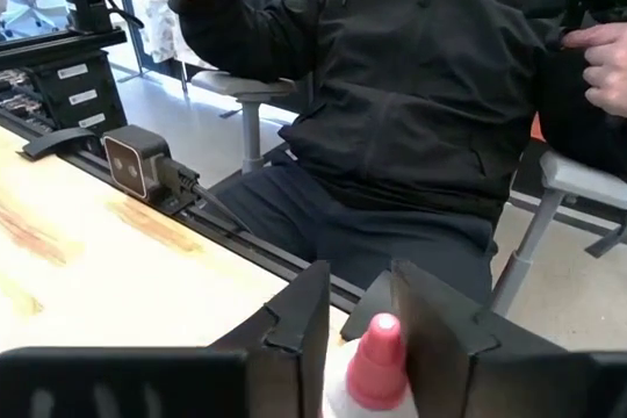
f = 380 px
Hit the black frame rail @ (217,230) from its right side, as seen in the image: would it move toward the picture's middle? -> No.
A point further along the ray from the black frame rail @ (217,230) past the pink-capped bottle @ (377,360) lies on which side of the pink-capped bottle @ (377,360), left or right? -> Right.
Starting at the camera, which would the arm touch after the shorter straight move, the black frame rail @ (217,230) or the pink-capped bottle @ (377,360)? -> The pink-capped bottle.
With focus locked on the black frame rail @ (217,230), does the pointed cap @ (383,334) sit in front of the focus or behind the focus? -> In front of the focus.
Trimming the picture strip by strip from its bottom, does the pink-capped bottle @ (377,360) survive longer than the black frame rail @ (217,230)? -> No.
